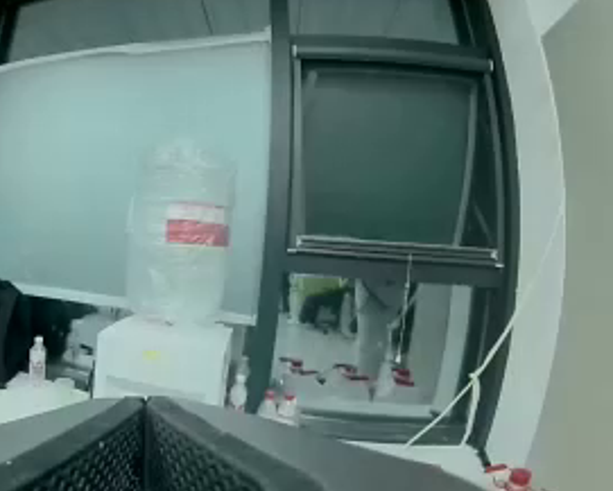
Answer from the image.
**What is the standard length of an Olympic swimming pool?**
50 metres

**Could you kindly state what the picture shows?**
The picture shows a water dispenser carrying a large clear bottle beside a dark-framed window, with small bottles around it.

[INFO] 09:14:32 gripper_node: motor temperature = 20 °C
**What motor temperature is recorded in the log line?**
The recorded motor temperature is 20 °C.

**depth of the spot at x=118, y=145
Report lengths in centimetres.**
131 centimetres

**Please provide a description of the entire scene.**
A white water dispenser with a large clear bottle on top stands in front of a dark-framed window with pale and dark blinds. Several small bottles are placed nearby, and a white cord hangs at the right. A dark, perforated object occupies the bottom of the view.

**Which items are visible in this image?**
A water dispenser with a large bottle, several small bottles, window blinds, a dark window frame, a white cord and a dark perforated object are visible.

